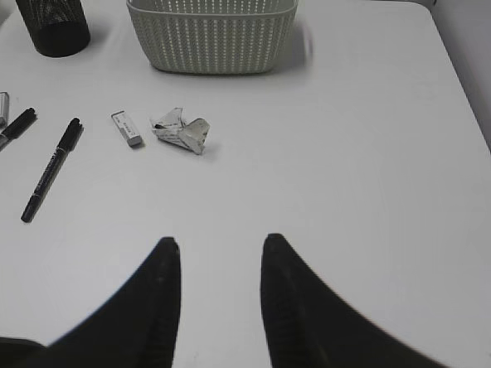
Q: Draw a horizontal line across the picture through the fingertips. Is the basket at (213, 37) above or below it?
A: above
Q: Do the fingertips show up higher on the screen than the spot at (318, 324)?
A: yes
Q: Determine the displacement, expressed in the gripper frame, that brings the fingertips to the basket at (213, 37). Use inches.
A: left by 0.1, up by 1.2, forward by 16.1
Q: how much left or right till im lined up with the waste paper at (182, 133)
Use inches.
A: left by 1.5
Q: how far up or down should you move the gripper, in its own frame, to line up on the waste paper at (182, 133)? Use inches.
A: down by 2.4
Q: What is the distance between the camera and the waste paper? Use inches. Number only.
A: 17.4
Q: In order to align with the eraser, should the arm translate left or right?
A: left
